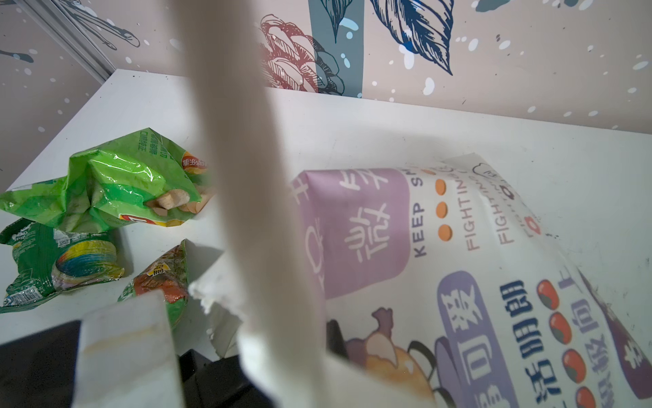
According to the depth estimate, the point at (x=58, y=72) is 50.2 centimeters from the camera.
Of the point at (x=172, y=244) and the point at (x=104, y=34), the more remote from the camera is the point at (x=104, y=34).
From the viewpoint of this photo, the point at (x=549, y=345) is 12.5 centimeters away.
